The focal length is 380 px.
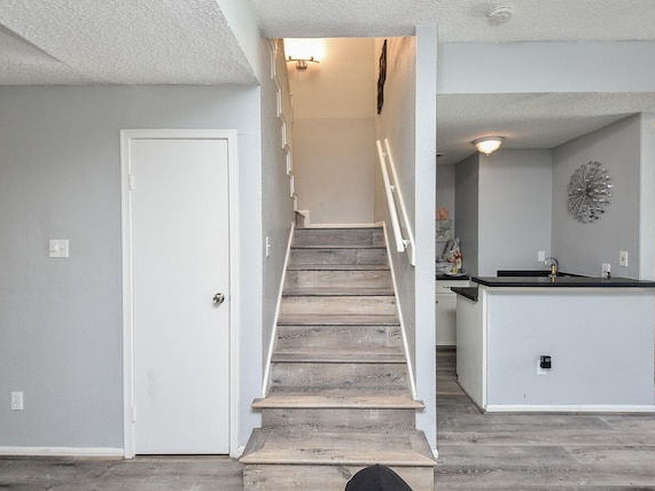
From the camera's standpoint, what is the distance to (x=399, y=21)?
6.97 feet

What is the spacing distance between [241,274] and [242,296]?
0.13 metres

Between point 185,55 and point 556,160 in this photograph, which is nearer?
point 185,55

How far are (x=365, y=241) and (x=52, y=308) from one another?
2428mm

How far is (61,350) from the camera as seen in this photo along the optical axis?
7.71ft

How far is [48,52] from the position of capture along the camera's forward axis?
1.84 m

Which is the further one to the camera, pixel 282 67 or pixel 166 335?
pixel 282 67

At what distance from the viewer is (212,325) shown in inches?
90.6

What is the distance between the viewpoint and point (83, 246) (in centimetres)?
234

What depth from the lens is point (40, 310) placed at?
7.71 ft

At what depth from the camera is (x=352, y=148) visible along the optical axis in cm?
465

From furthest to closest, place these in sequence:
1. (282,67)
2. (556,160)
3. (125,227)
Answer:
(556,160) → (282,67) → (125,227)

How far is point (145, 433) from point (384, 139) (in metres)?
2.92

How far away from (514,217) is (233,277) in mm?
3196

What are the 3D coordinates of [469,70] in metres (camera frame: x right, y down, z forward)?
(0.93, -1.14, 2.45)

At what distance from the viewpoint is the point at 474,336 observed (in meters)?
2.99

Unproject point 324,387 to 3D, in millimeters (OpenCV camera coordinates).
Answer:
(-20, 877, 2359)

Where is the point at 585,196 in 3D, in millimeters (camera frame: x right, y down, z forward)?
(2357, -445, 3407)

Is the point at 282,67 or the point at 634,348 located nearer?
the point at 634,348

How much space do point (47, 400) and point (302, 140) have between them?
11.5ft

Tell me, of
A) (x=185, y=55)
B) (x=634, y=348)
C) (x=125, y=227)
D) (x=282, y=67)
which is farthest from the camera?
(x=282, y=67)

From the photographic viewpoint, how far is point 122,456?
232cm

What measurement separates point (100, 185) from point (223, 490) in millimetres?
1861
